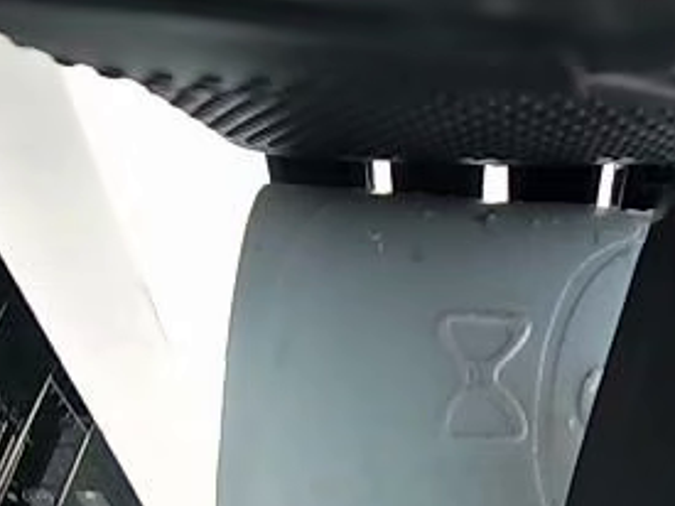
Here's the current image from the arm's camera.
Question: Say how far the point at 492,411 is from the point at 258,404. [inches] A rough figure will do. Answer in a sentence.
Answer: The straight-line distance between the point at 492,411 and the point at 258,404 is 1 in.

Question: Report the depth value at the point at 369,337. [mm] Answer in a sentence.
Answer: From the lens, the point at 369,337 is about 82 mm away.

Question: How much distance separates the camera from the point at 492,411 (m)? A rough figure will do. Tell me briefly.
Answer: The point at 492,411 is at a depth of 0.08 m.

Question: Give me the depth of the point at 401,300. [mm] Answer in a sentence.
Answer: The range from the camera to the point at 401,300 is 83 mm.

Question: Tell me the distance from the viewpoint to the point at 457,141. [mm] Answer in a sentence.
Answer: The point at 457,141 lies at roughly 79 mm from the camera.

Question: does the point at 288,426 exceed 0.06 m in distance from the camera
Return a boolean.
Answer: True

